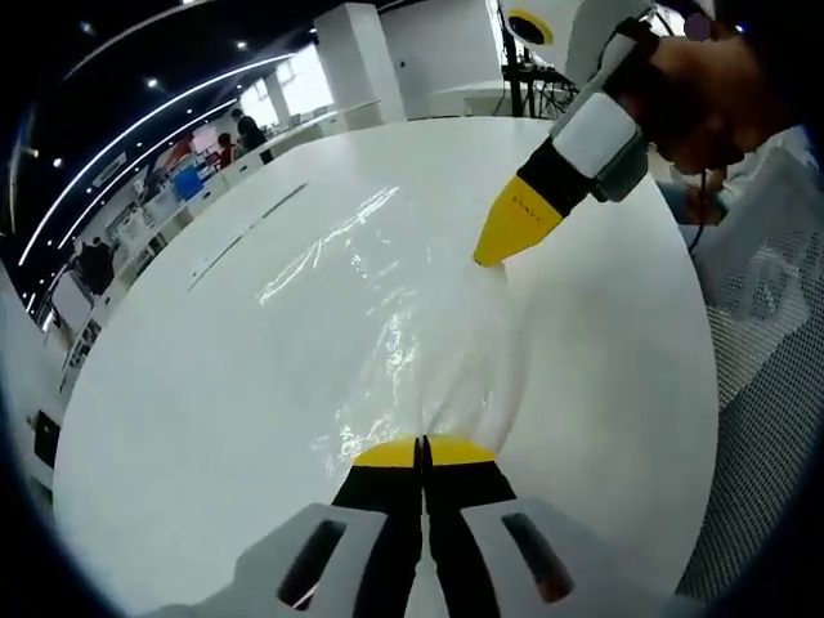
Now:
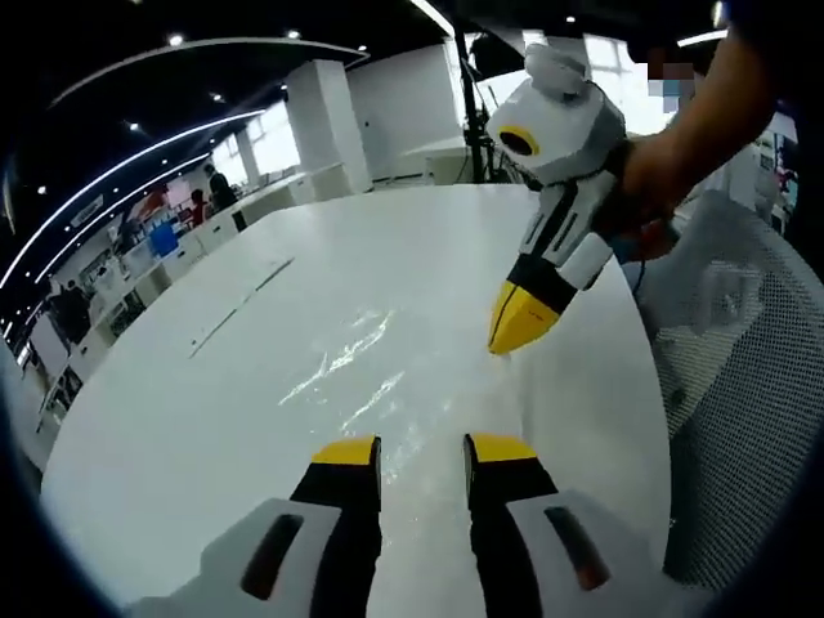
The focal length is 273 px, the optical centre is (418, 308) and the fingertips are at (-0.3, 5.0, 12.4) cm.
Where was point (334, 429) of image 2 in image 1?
[323, 357]
